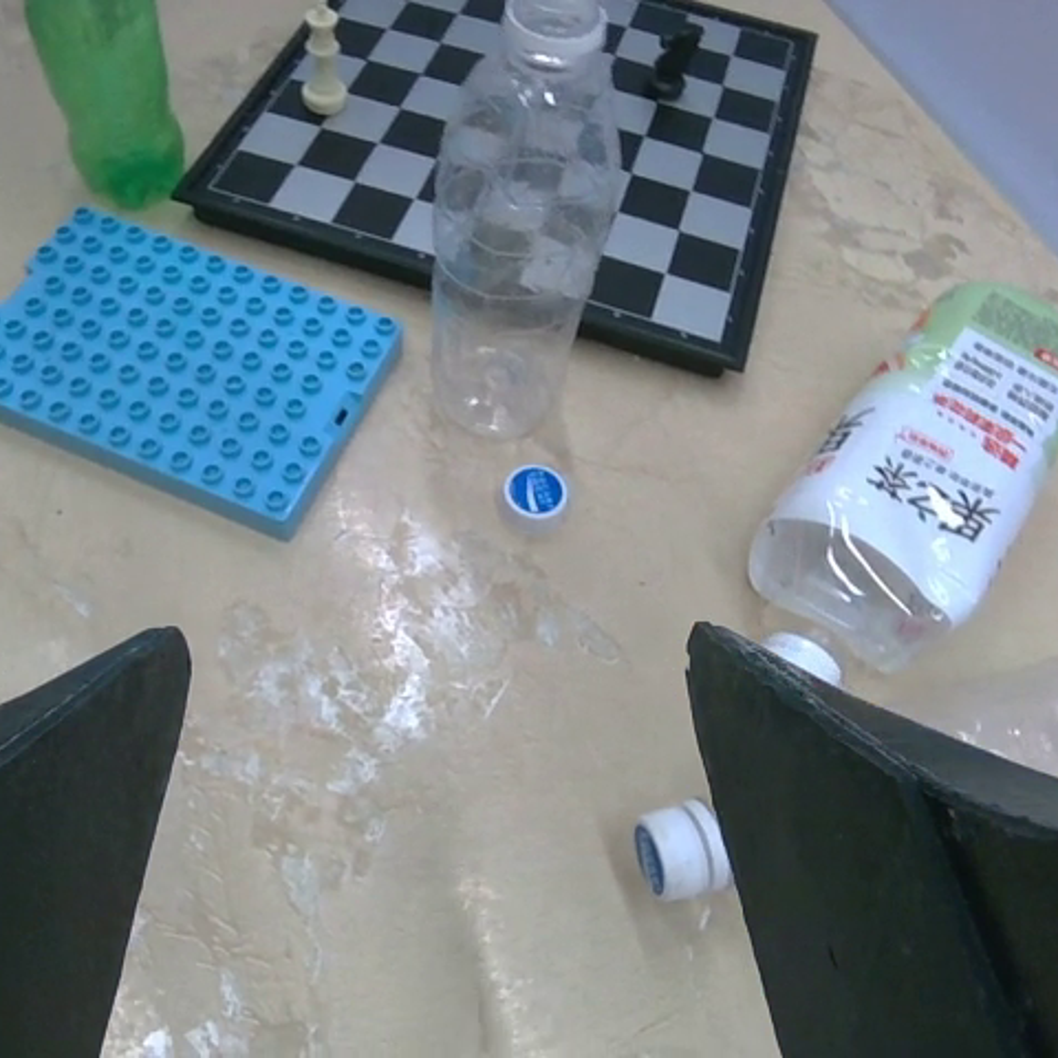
> Measure the width of the printed white label from the image.
3.1 inches
> How far from the camera would you say the blue studded plate is?
16.1 inches
> Depth estimate for the printed white label, please.
13.4 inches
